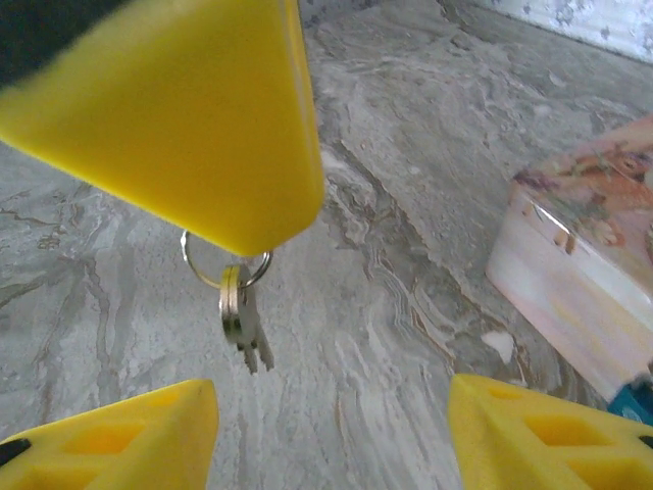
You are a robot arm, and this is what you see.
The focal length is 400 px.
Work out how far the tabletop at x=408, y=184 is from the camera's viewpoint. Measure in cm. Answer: 35.9
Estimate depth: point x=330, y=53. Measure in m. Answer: 0.546
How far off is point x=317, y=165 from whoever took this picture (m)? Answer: 0.058
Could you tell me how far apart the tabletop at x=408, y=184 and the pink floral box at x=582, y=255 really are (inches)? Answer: 7.1
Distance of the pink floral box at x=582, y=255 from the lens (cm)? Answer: 19.8
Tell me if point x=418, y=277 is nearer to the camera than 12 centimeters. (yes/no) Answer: No.
